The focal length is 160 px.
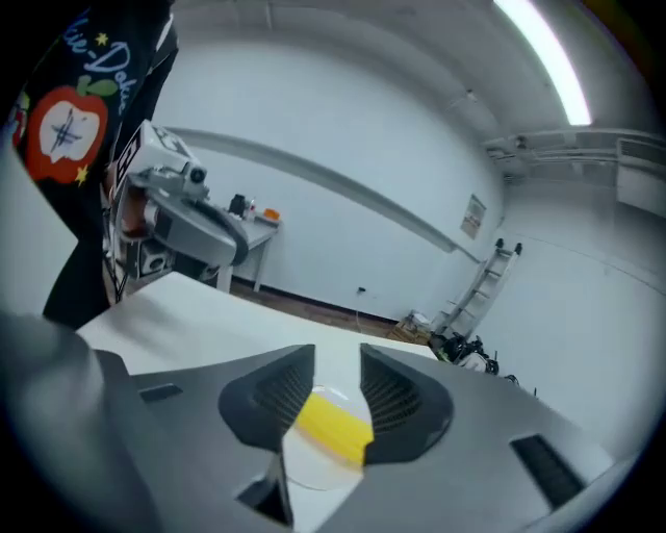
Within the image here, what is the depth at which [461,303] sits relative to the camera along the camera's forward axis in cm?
211.6

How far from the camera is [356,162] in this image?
1368mm

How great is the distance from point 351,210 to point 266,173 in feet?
3.017

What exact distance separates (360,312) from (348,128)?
7.005 ft

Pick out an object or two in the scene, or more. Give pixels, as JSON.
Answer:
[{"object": "corn cob", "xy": [334, 425]}]

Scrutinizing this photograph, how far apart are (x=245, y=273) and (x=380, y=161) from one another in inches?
73.99

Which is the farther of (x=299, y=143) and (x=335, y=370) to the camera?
(x=299, y=143)

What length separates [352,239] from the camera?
166.9 centimetres

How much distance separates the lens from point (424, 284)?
2.008m

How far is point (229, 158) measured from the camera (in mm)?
1209

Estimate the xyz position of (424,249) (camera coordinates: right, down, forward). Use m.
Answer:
(1.156, -0.209, 1.823)

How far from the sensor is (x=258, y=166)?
1289 millimetres

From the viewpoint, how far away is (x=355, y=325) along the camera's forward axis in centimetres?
192.7

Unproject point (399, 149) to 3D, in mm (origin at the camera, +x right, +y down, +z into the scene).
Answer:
(698, -1227, 1360)

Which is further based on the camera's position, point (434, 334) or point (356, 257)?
point (434, 334)

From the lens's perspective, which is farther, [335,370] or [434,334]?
[434,334]

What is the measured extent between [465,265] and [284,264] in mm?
2605

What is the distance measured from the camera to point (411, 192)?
152.4 cm
